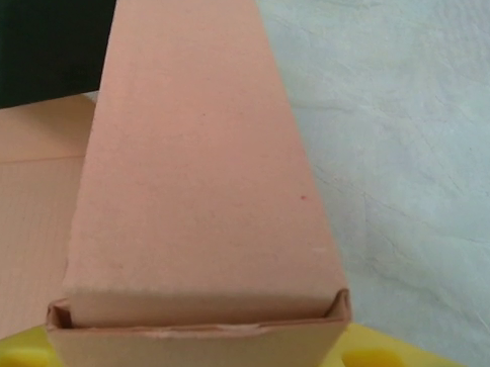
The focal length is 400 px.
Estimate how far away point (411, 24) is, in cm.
31.9
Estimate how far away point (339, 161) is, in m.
0.231
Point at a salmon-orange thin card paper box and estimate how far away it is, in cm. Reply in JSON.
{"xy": [206, 306], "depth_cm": 5.3}
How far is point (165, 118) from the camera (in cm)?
7.3
